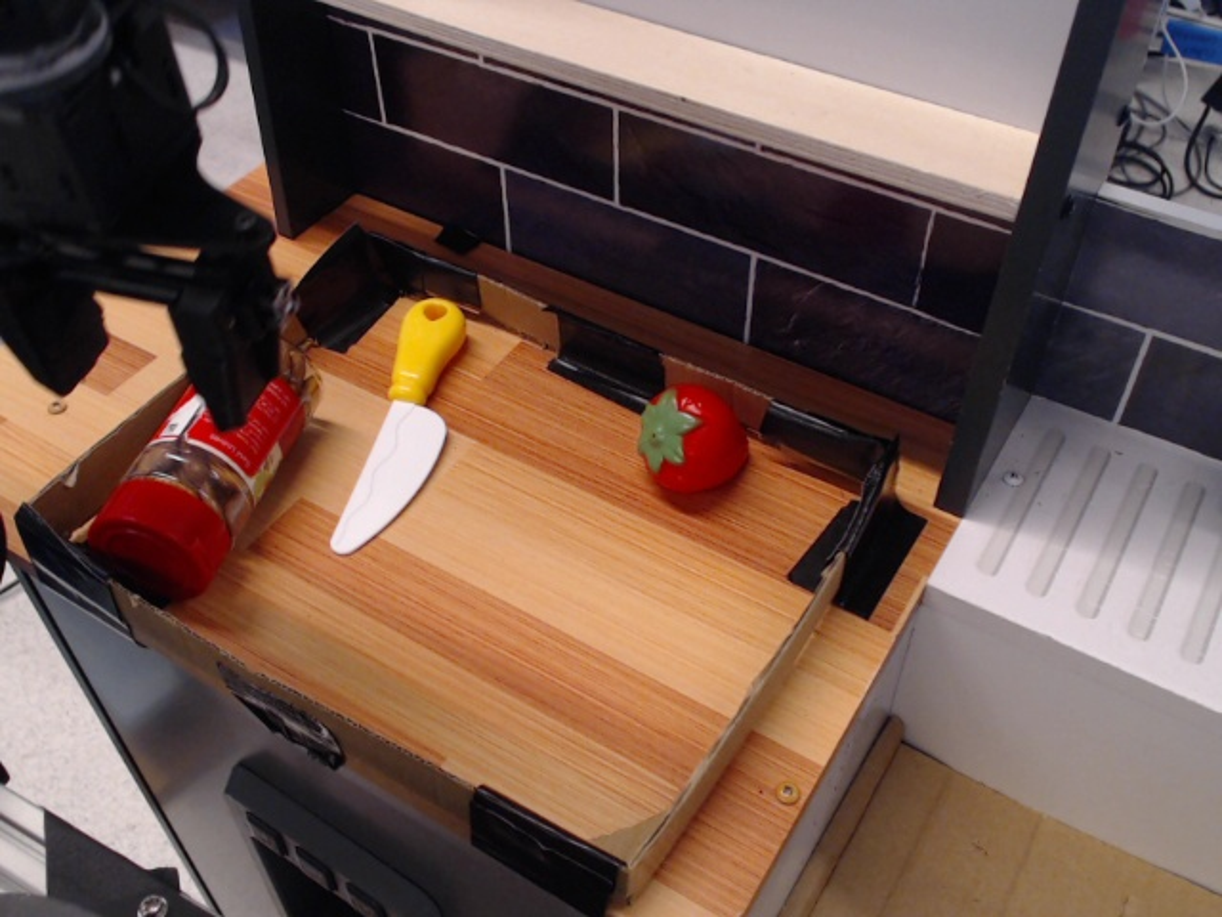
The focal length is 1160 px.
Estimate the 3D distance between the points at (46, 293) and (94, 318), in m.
0.02
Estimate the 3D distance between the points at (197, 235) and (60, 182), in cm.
3.3
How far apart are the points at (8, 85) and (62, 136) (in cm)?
1.7
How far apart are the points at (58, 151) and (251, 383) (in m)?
0.08
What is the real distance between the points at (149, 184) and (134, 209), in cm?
0.8
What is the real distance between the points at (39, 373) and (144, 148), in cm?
8.5
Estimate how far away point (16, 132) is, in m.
0.27
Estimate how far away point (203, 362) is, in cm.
30.6
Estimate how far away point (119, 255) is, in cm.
30.8
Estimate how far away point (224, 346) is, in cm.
29.9
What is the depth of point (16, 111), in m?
0.26
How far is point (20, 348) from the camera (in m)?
0.33
